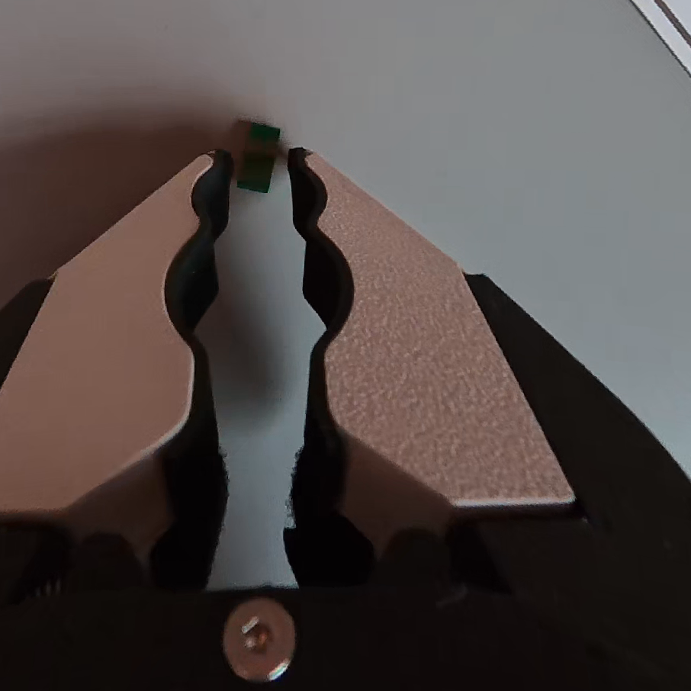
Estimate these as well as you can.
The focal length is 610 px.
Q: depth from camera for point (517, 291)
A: 6.4 in
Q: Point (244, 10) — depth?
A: 5.7 in
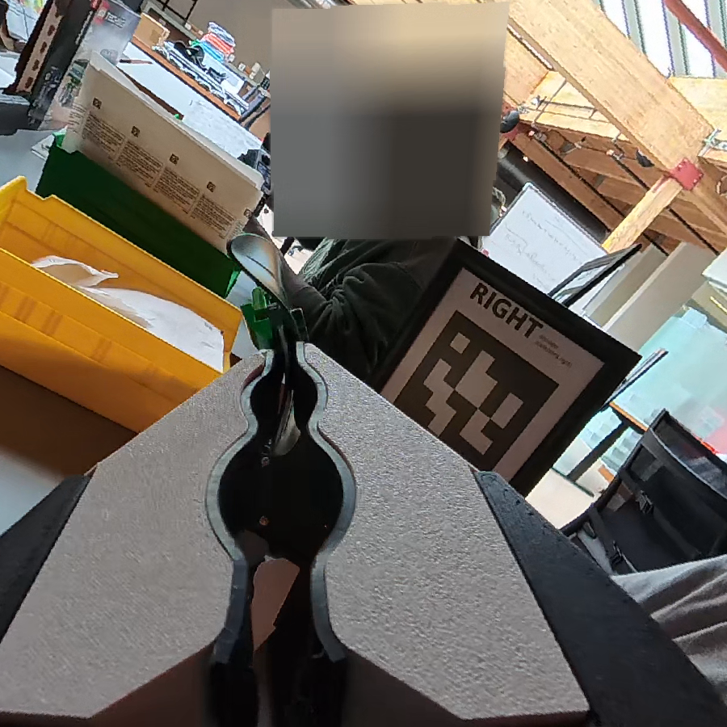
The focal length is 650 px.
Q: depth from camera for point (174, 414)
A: 4.2 in
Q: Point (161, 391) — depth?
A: 22.8 in
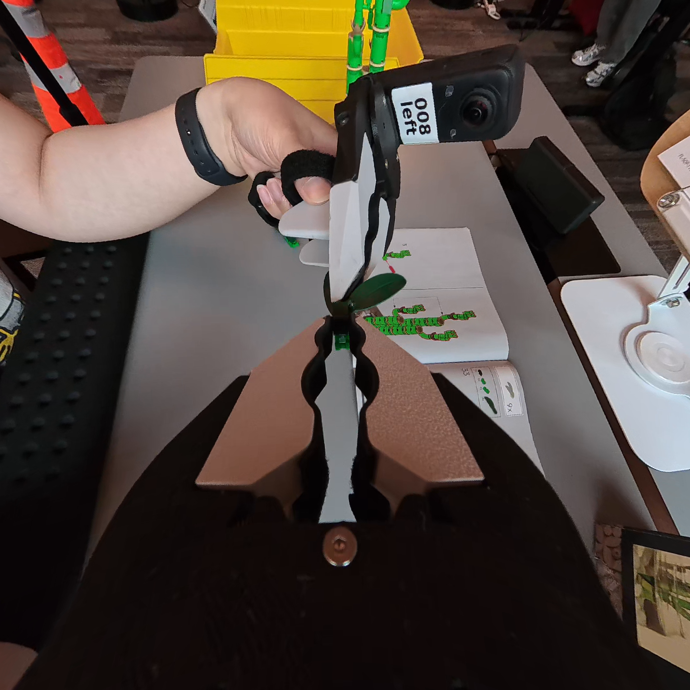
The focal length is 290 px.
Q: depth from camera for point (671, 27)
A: 56.2 in
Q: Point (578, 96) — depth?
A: 73.1 in
